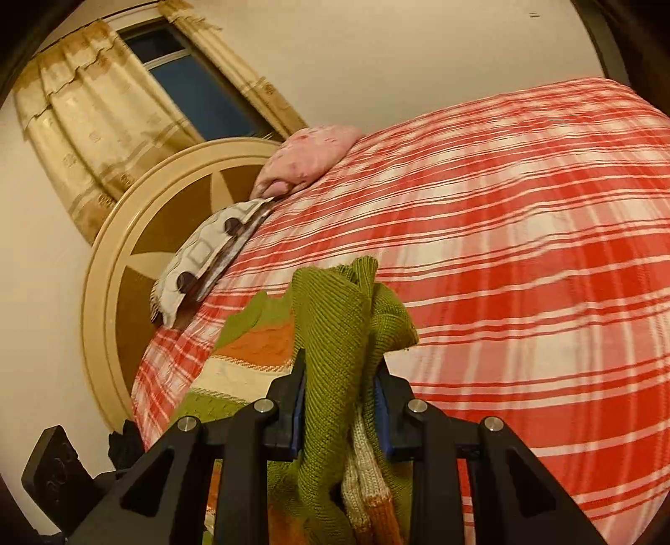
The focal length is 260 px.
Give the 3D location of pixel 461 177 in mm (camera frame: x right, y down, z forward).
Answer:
(230, -205, 407)

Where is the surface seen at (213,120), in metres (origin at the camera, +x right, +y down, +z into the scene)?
(-0.754, -1.014, 1.178)

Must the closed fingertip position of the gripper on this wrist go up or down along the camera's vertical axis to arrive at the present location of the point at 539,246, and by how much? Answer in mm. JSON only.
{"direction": "up", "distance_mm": 83}

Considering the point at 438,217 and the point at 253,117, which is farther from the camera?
the point at 253,117

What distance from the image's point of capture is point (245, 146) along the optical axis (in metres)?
1.230

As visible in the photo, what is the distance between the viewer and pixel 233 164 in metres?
1.183

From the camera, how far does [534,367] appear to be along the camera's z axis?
159 millimetres

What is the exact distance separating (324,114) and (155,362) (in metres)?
1.724

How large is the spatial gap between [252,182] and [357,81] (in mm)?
976

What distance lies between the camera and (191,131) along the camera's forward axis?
3.318ft

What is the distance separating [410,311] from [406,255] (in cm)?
10.2

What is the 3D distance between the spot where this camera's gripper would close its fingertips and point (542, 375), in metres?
0.170

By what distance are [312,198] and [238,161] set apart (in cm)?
73.4

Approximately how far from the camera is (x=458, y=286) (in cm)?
26.8

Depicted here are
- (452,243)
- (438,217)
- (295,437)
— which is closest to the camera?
(295,437)

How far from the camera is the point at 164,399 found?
480mm

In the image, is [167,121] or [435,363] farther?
[167,121]

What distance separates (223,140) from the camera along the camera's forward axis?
1129 millimetres

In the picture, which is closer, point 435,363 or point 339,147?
point 435,363

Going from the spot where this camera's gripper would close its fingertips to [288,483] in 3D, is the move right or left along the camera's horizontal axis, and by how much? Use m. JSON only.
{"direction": "left", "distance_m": 0.021}

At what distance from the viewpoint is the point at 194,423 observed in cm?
6.3

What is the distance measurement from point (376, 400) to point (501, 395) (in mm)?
149

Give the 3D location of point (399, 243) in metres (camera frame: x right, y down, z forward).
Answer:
(0.094, -0.067, 0.381)

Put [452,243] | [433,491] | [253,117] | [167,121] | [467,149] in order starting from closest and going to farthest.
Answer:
[433,491]
[452,243]
[467,149]
[167,121]
[253,117]

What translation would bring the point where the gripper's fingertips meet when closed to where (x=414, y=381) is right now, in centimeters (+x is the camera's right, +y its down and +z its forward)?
(7.2, 5.2, 9.6)

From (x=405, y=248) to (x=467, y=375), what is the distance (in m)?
0.214

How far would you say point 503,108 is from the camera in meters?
0.544
